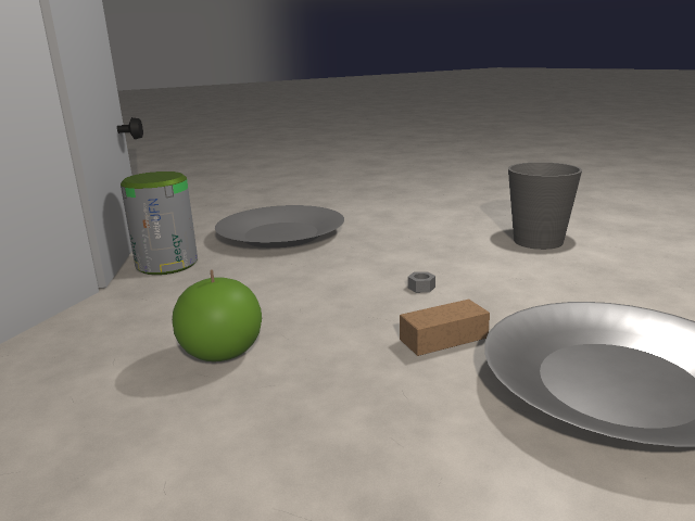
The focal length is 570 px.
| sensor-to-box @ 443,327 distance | 0.476 meters. |
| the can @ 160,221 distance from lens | 0.650 meters. |
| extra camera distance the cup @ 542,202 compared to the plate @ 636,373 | 0.250 meters. |
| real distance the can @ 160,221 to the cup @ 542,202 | 0.449 meters. |
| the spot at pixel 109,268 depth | 0.652 meters. |
